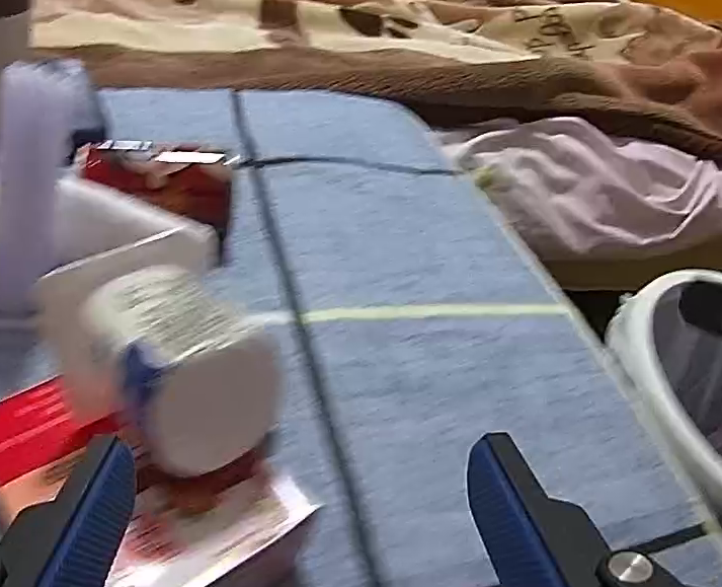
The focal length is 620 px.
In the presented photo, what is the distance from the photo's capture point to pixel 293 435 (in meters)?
0.24

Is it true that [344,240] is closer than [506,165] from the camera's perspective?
Yes

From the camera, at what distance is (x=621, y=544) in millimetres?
225

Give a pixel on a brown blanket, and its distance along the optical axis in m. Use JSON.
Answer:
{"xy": [366, 15], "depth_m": 0.944}

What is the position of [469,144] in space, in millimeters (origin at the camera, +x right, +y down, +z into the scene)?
(122, -165, 675)

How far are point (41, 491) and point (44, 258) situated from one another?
121mm

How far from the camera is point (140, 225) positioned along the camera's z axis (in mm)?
272

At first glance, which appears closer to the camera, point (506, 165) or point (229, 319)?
point (229, 319)

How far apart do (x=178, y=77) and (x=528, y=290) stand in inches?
18.67

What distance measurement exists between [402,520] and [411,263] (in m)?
0.17

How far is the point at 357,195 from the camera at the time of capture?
15.72 inches

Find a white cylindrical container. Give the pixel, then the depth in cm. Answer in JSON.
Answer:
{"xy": [190, 372], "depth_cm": 16.0}

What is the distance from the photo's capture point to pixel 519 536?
0.295 feet

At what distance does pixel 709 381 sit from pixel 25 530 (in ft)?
1.61

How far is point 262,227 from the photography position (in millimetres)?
353

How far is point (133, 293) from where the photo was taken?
0.598 ft

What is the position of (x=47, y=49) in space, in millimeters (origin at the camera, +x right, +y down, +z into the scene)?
(-385, -305, 660)

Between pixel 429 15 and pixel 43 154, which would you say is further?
pixel 429 15

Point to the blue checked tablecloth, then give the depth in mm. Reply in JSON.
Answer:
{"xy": [414, 280], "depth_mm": 339}

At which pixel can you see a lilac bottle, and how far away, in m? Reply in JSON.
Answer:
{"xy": [35, 187], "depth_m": 0.239}

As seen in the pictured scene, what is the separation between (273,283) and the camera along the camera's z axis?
1.035ft
